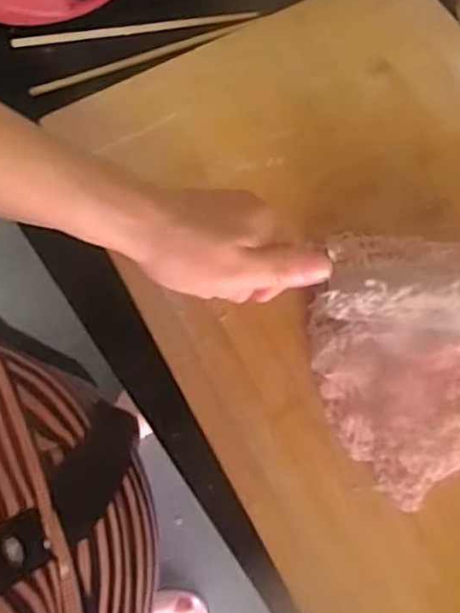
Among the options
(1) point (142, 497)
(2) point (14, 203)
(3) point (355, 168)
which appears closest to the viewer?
(2) point (14, 203)

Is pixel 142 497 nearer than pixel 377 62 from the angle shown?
Yes

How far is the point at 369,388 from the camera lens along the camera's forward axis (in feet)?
1.558

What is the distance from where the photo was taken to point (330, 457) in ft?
1.618

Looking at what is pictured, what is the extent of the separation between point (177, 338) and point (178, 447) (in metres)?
0.077

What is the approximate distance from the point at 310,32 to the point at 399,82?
0.329 ft

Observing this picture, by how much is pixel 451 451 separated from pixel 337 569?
108mm

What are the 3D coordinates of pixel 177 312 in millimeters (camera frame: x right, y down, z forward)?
(-38, 0, 519)

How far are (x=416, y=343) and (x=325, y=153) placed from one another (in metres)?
0.184

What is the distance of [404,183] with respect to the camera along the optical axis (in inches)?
20.86

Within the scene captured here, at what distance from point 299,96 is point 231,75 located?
2.61 inches

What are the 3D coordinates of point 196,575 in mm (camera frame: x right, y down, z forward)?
(-40, 408, 1186)

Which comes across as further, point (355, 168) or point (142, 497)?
point (355, 168)

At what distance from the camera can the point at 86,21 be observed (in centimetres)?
59.3

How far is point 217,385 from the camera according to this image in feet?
1.683

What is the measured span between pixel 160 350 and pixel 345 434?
15.0cm

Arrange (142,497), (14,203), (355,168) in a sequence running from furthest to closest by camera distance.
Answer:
(355,168) → (142,497) → (14,203)

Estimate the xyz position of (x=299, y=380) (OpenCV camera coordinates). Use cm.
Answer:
(5.4, 5.1, 50.5)

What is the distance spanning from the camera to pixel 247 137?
1.817ft

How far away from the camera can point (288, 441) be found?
0.498 metres

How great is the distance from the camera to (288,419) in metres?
0.501

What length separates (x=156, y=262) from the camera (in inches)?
13.72
